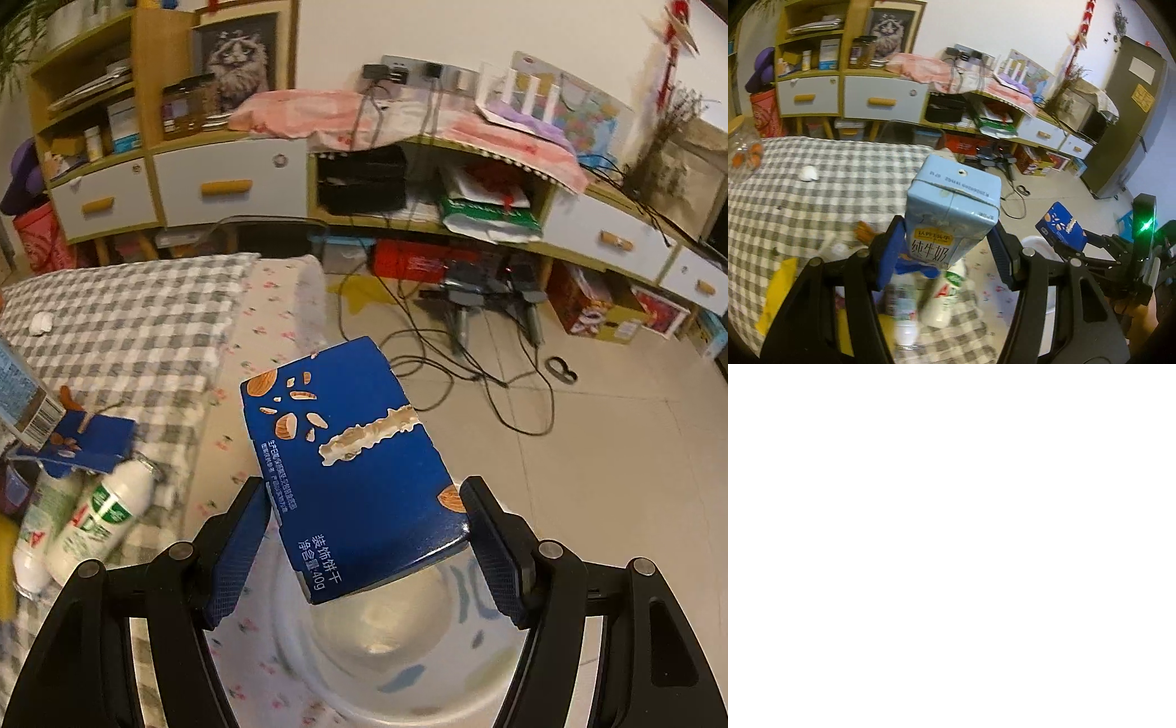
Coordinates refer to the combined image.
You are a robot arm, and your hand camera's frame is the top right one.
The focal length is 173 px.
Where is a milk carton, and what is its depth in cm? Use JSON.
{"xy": [952, 207], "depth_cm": 8.2}
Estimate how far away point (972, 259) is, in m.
0.263
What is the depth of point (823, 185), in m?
0.271
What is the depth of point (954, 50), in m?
0.751
